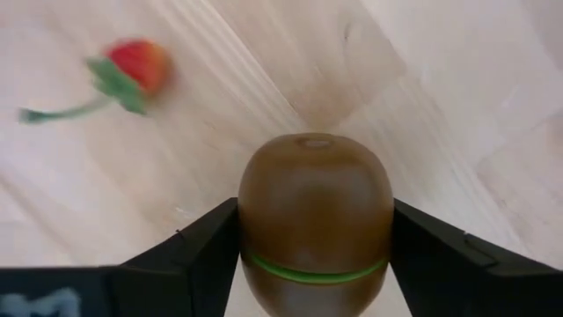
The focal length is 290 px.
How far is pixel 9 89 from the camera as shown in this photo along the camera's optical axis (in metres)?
0.144

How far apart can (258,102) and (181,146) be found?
4.5 centimetres

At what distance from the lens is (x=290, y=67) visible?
132 millimetres

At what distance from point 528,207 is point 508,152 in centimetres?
3.0

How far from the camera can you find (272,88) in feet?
0.442

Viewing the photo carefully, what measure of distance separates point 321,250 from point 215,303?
0.109 ft

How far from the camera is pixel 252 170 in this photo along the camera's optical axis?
95mm

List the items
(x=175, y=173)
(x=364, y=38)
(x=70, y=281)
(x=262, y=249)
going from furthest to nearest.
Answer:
(x=175, y=173), (x=364, y=38), (x=262, y=249), (x=70, y=281)

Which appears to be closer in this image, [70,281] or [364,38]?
[70,281]

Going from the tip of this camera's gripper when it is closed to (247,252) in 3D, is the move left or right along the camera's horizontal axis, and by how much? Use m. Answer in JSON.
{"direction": "left", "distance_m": 0.023}

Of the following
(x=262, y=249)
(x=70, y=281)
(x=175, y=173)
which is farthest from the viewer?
(x=175, y=173)

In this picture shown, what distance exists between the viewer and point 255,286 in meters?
0.095

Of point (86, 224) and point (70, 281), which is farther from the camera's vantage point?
point (86, 224)

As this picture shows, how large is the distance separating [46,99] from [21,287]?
0.483ft

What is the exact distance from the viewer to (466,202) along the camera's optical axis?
0.139 meters

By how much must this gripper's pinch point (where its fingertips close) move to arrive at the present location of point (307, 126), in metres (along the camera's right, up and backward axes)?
(0.000, 0.035, -0.028)

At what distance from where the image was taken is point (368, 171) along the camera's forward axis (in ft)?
0.299

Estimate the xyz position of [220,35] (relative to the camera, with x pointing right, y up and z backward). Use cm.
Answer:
(-2.9, 5.7, -13.1)

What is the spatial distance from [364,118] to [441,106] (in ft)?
0.114

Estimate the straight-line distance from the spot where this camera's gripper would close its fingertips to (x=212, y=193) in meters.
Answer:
0.063

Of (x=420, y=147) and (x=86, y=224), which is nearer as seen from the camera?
(x=420, y=147)

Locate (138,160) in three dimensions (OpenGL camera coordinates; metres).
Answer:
(-0.076, 0.000, -0.148)

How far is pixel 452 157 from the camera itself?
135 millimetres

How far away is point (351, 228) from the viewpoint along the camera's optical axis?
8.6 cm

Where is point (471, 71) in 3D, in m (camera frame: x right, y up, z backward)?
(0.083, 0.039, -0.126)

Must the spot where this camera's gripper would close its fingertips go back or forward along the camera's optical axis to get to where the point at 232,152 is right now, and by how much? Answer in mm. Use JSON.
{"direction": "forward", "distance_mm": 34}

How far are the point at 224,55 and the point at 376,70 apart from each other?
0.228 feet
